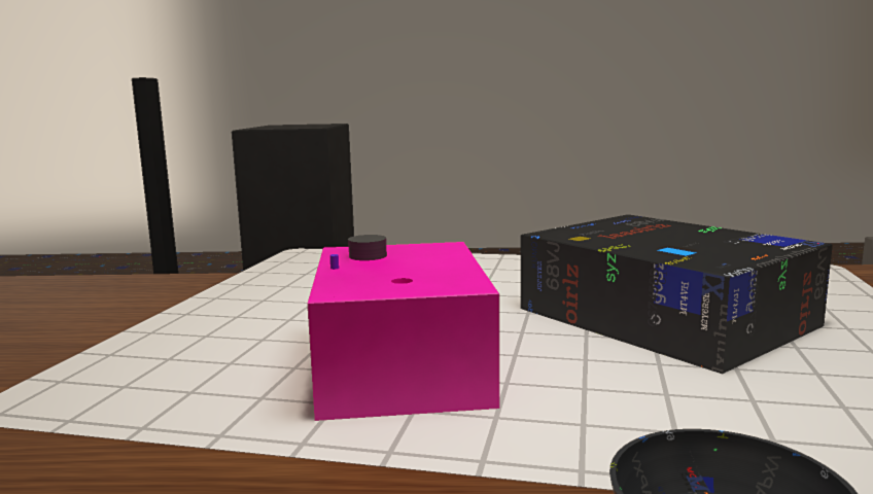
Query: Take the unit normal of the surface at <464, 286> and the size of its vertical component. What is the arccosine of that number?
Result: About 0°.
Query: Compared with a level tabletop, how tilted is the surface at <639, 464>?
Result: About 64°.
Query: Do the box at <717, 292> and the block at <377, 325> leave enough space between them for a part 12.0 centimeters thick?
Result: No.
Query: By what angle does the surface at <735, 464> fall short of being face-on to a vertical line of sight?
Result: About 61°.
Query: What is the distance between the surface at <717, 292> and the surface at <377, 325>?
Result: About 20.7 centimeters.
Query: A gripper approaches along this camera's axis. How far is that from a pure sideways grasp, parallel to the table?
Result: About 12°.
